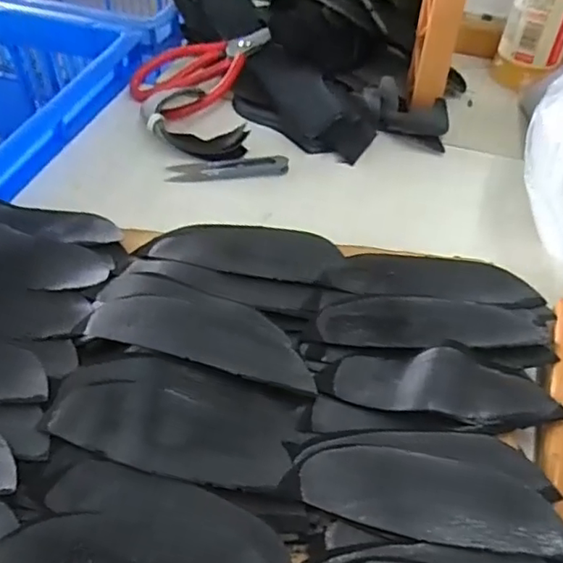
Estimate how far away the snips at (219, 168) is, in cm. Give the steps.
Edges: (170, 174), (288, 164)
Real size ≈ 10.1 cm
Apparent size = √((288 - 170)² + (174 - 164)²) = 118 px
Focal length ≈ 580 px
Distance from the camera = focal length × real size / apparent size = 580 × 10.1 / 118 = 49.6 cm
